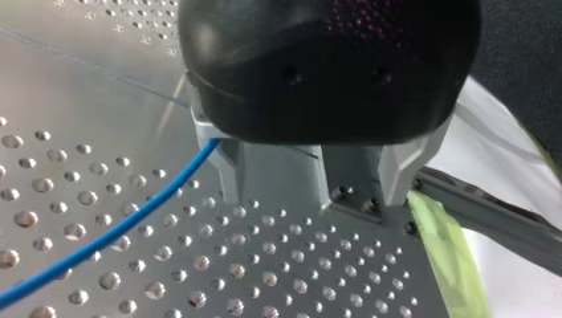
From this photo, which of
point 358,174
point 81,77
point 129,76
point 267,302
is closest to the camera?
point 267,302

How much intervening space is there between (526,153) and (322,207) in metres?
0.539

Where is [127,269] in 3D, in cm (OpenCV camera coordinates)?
(-7.1, 4.4, 18.3)

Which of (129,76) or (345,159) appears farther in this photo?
(345,159)

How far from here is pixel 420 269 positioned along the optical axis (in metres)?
0.298

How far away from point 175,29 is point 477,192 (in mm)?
357

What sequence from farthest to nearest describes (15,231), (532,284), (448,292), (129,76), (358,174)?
1. (532,284)
2. (358,174)
3. (448,292)
4. (129,76)
5. (15,231)

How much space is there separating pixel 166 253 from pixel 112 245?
0.99 inches

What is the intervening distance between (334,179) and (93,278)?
0.184 meters

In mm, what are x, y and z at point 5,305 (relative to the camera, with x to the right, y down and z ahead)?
(-103, 50, 149)

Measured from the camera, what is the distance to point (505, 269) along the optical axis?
355mm

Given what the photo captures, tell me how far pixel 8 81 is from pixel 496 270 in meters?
0.377

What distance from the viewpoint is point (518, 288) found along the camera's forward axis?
1.156ft

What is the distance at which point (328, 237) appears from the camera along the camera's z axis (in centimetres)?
26.7

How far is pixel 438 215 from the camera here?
0.351 metres

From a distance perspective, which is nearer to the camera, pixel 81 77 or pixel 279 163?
pixel 81 77

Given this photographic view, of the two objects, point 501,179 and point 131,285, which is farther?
point 501,179

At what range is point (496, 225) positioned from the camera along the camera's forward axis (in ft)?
1.417

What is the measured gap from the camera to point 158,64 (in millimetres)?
292

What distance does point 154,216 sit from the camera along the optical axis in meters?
0.209

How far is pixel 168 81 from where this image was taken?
286mm

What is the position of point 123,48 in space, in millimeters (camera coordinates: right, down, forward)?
(-113, -86, 283)

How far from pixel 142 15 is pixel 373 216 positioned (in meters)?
0.240
